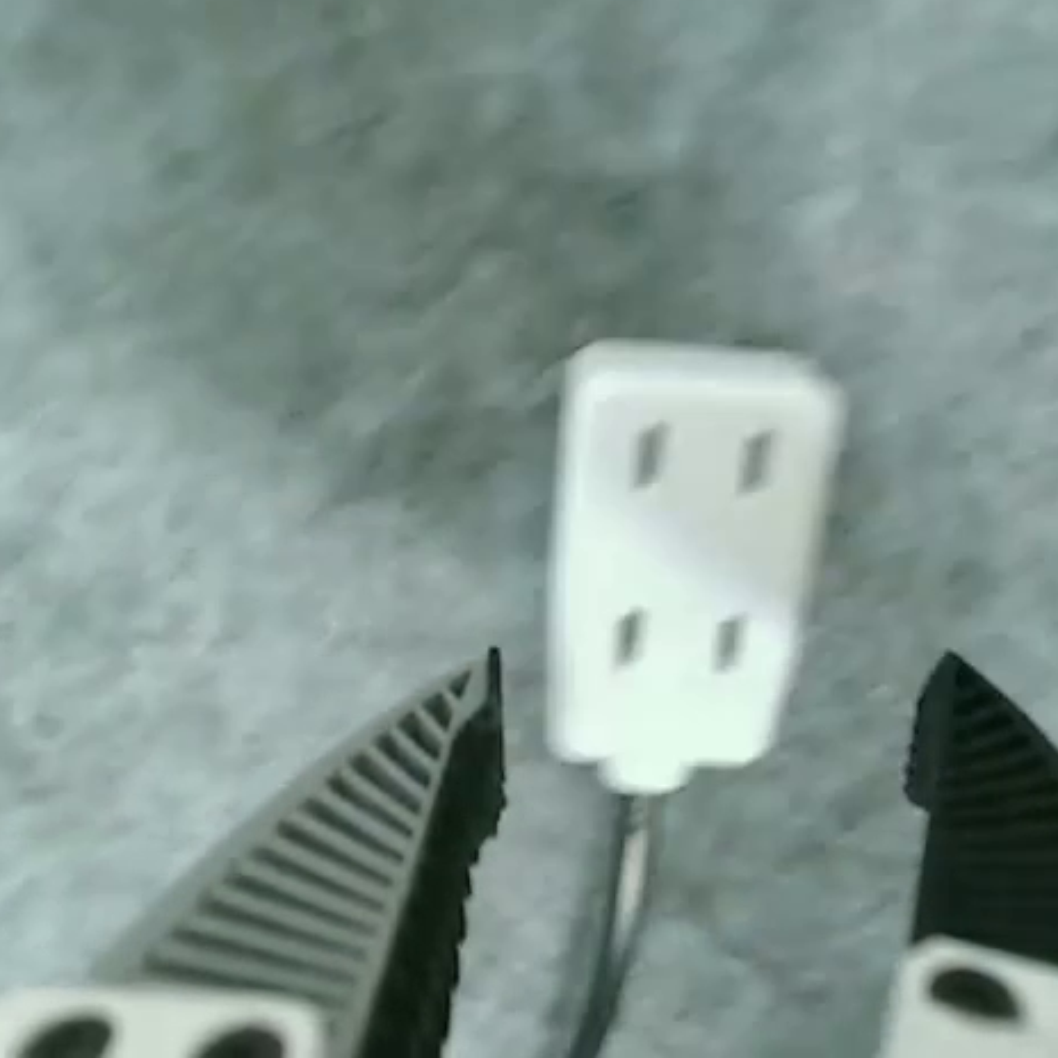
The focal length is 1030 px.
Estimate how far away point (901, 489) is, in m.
0.139
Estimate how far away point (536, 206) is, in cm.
12.7
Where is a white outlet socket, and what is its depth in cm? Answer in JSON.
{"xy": [687, 568], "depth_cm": 12.4}
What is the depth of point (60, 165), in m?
0.126
